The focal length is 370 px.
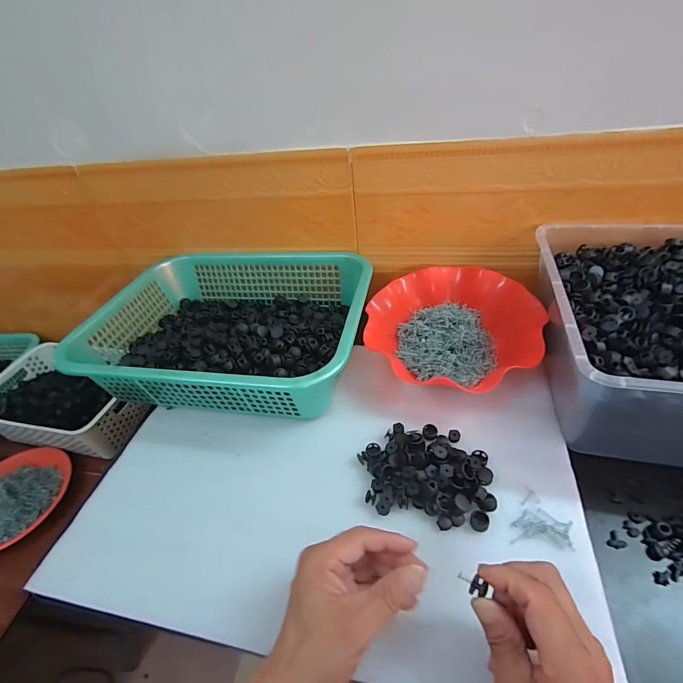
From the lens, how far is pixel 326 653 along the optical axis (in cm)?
24.3

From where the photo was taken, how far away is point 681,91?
0.789 meters

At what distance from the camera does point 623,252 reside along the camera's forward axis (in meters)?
0.458

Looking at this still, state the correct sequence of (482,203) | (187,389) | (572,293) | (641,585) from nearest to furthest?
(641,585) → (572,293) → (187,389) → (482,203)

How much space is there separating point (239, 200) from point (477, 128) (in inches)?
25.29

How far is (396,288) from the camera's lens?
56.6 centimetres

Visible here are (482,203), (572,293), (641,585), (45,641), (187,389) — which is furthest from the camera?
(45,641)

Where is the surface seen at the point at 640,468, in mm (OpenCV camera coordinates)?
(309, 132, 381)

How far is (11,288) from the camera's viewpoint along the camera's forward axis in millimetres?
1123

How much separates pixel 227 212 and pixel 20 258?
2.950ft

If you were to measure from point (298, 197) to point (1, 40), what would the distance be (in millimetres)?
704

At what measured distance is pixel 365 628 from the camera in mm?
248

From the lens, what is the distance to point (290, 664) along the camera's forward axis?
0.246m

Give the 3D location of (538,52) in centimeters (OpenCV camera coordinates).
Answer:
(47.0, -69.0, 88.1)

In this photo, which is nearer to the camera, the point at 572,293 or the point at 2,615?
the point at 572,293

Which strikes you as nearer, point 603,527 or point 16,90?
point 603,527

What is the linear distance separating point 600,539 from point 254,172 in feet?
2.018

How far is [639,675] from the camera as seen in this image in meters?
0.276

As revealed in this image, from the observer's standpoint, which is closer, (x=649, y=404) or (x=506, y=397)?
(x=649, y=404)

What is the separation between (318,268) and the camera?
2.023 feet

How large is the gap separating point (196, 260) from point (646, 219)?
0.692 m

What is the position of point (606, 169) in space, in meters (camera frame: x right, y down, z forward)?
(0.335, -0.217, 0.466)

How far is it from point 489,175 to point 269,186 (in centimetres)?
31.9
